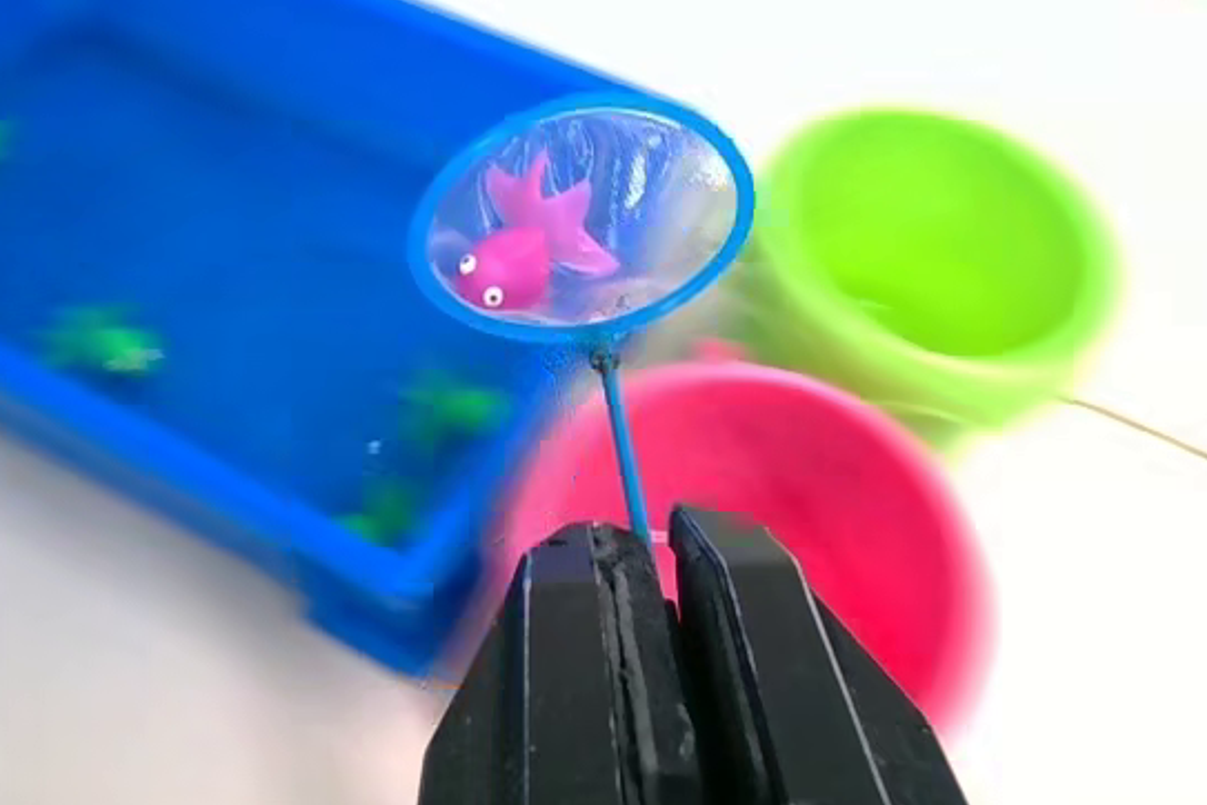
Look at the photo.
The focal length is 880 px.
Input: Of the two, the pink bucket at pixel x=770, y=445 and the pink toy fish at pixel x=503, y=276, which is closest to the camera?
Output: pink toy fish
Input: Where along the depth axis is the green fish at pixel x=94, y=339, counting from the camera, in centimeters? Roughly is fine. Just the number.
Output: 29
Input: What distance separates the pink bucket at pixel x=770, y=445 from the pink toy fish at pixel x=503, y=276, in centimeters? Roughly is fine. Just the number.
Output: 9
